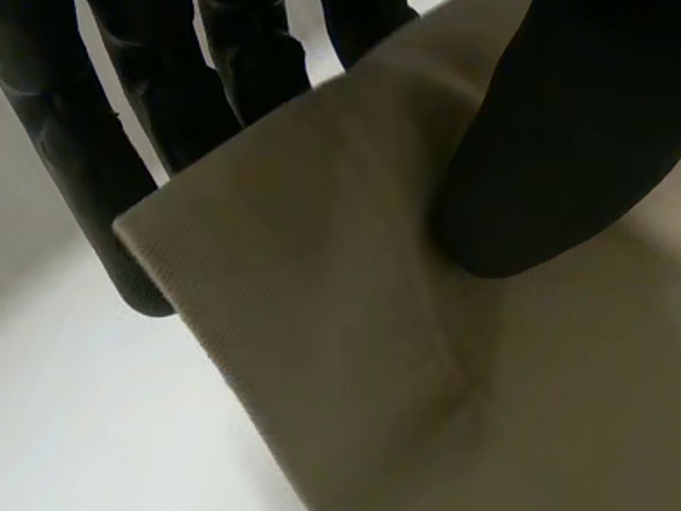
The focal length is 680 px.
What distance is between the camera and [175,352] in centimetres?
43.2

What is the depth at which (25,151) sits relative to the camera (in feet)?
2.199

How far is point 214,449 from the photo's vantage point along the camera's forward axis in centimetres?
33.2

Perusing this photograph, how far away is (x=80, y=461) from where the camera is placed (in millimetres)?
401

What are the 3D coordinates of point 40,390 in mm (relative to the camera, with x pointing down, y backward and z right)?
(105, -517, -231)

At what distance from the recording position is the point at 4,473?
0.451 meters

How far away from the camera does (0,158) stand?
2.173 feet

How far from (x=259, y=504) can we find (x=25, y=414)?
0.975 feet

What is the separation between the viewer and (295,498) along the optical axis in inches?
10.80

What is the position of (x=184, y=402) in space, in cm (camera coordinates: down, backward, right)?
(8.4, -38.1, -8.9)

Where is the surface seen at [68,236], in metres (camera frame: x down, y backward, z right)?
(-0.019, -0.708, -0.283)

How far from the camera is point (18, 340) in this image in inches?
25.17

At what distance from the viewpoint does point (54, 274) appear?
71.2 cm
